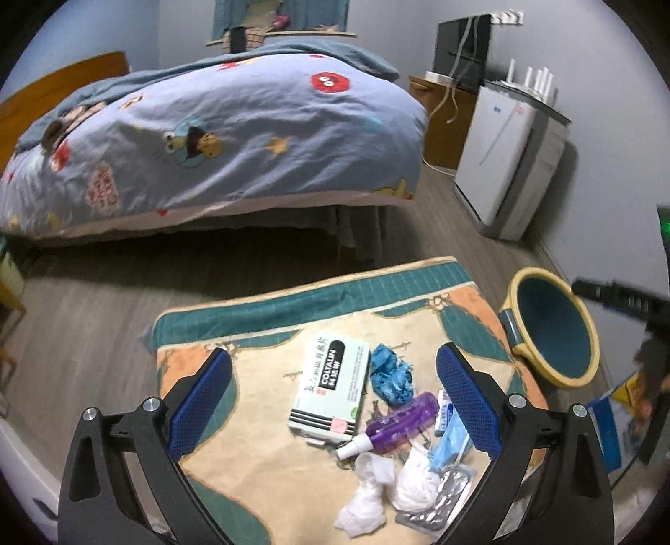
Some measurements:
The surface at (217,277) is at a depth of 674 mm.
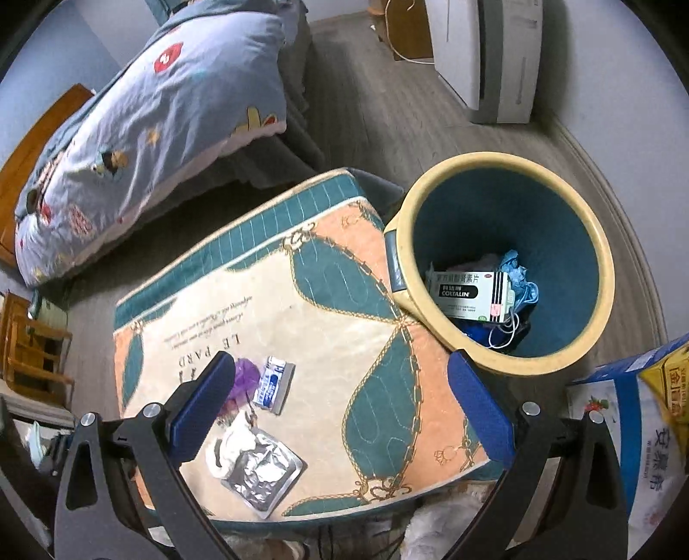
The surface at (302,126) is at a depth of 586 mm.
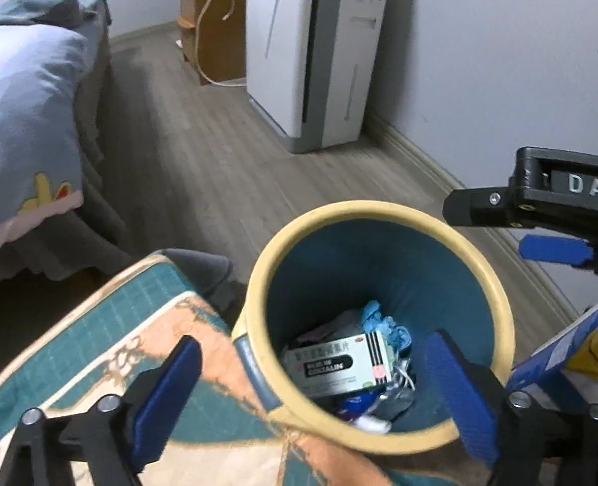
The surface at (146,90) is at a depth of 1143 mm.
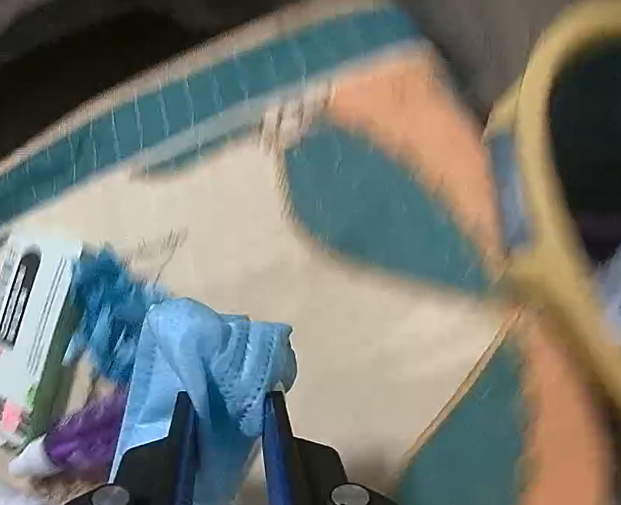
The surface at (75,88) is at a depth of 660 mm.
